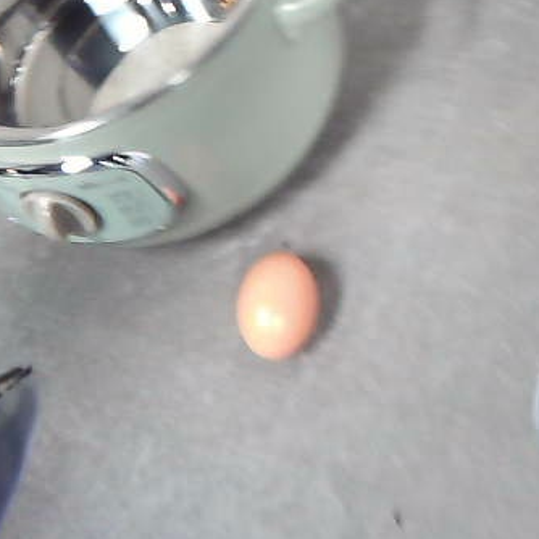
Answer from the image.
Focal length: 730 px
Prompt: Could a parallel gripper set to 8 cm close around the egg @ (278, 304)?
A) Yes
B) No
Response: A

